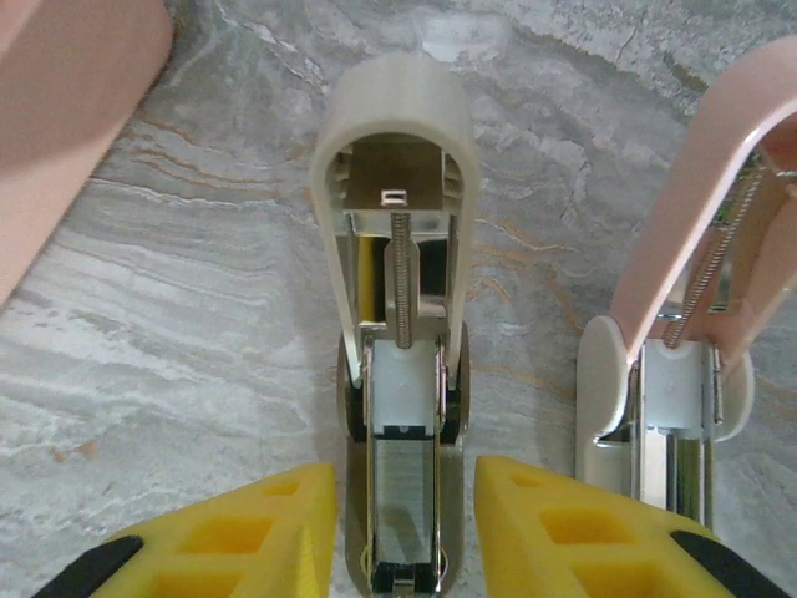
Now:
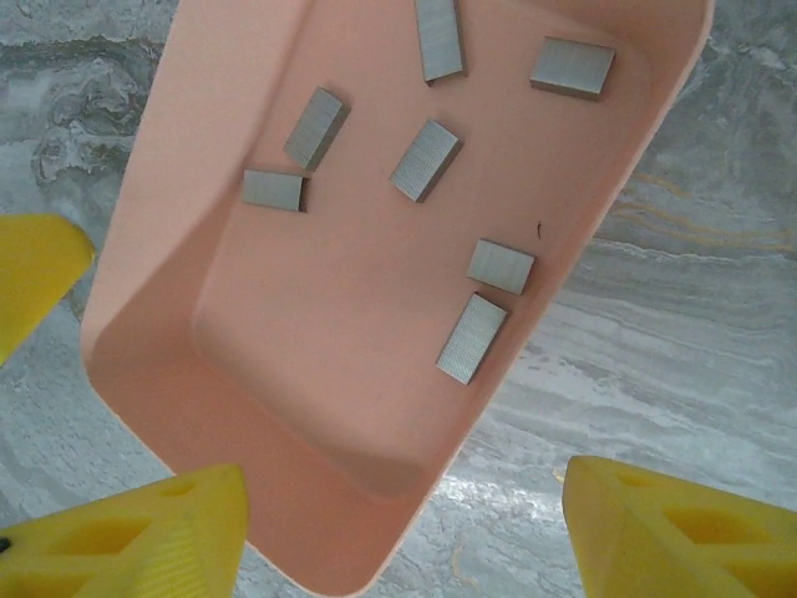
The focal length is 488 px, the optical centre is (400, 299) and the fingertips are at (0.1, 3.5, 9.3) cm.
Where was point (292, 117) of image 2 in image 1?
out of view
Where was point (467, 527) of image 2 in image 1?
out of view
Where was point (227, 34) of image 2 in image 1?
out of view
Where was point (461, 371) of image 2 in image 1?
out of view
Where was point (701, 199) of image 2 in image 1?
[210, 148]
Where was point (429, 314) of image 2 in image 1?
out of view
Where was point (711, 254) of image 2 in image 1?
[217, 199]
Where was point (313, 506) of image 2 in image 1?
out of view
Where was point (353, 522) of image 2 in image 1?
out of view
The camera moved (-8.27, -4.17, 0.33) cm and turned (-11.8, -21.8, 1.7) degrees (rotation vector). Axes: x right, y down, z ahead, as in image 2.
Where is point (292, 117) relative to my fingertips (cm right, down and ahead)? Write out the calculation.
Match in image 1: out of view, so can't triangulate
Depth by eye ≈ 17.7 cm
Right of the camera = (x − centre x) × depth ÷ focal length = (292 − 400) × 17.7 ÷ 488 = -3.9 cm
Down from the camera = (y − centre y) × depth ÷ focal length = (117 − 299) × 17.7 ÷ 488 = -6.6 cm
From the fingertips = (right, down, depth) − fingertips = (-3.9, -6.6, 17.7) − (0.1, 3.5, 9.3) = (-4.0, -10.1, 8.4) cm
Between the fingers? no
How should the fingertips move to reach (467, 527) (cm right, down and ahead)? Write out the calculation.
Match in image 1: out of view, so can't triangulate
Depth by eye ≈ 16.3 cm
Right of the camera = (x − centre x) × depth ÷ focal length = (467 − 400) × 16.3 ÷ 488 = 2.2 cm
Down from the camera = (y − centre y) × depth ÷ focal length = (527 − 299) × 16.3 ÷ 488 = 7.6 cm
From the fingertips = (right, down, depth) − fingertips = (2.2, 7.6, 16.3) − (0.1, 3.5, 9.3) = (2.1, 4.1, 7.0) cm
Between the fingers? no
